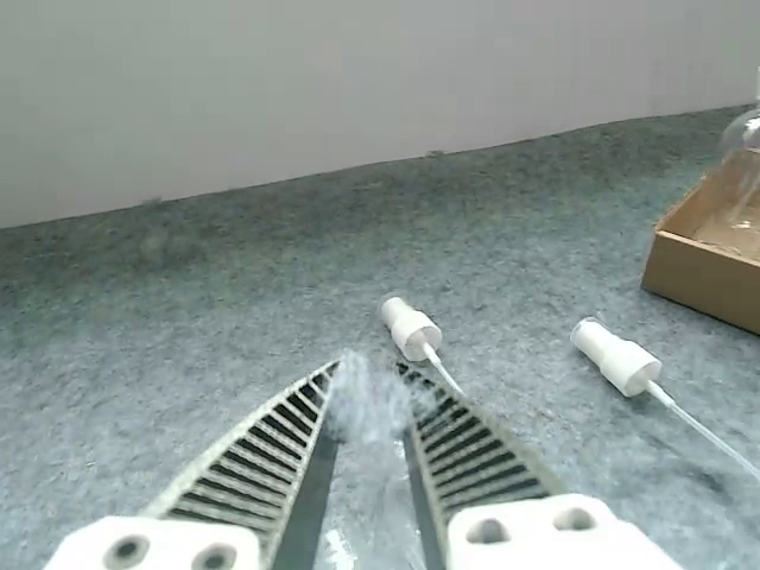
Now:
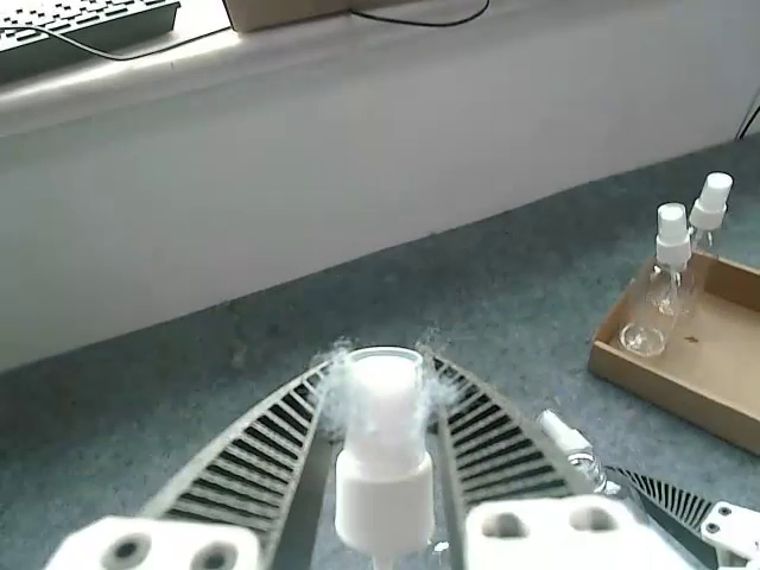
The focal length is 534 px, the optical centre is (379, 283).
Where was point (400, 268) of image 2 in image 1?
[389, 181]
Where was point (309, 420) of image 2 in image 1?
on the gripper
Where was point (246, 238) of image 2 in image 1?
[191, 105]
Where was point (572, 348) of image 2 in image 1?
[618, 265]
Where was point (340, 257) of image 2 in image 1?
[313, 163]
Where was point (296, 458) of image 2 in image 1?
on the gripper
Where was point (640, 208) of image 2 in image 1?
[692, 143]
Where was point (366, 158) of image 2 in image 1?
[357, 15]
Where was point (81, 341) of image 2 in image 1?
out of view
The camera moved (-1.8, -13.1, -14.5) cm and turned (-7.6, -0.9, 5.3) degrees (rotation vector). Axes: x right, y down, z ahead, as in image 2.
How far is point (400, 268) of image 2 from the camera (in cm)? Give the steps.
Match in image 1: (389, 181)
Lens distortion: small
Without the rotation = (389, 181) rotated by (7.6, 0.9, -5.3) degrees = (385, 104)
Parallax in y = 104 - 268 = -164 px
Pixels from centre = 104 - 283 = -179 px
Depth = (focal length * move down - pixels from centre * move ahead) / parallax = (534 * (-13.1) - (-179) * (-14.5)) / (-164) = (-6995.4 - 2595.5) / (-164) = -9590.9 / (-164) = 58.5 cm
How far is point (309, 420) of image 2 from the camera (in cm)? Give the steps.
Match in image 1: it moves with the camera, so can't triangulate
Estimated depth: about 11.2 cm
